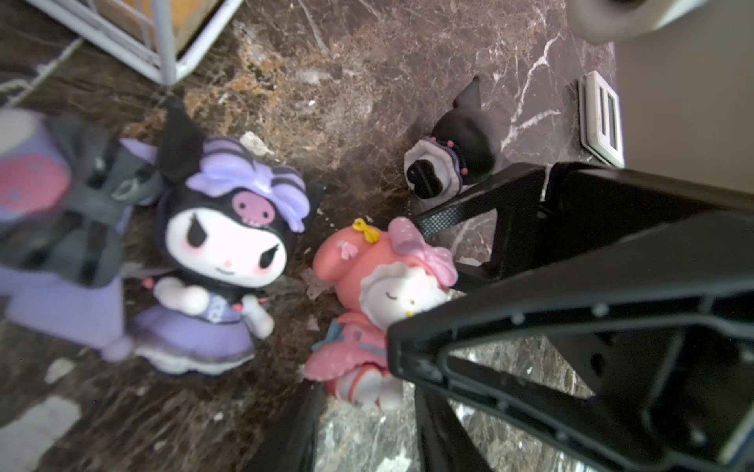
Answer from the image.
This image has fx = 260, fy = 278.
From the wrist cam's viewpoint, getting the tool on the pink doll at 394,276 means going up.
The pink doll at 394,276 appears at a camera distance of 85 mm.
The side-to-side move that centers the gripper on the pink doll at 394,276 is 8 mm right.
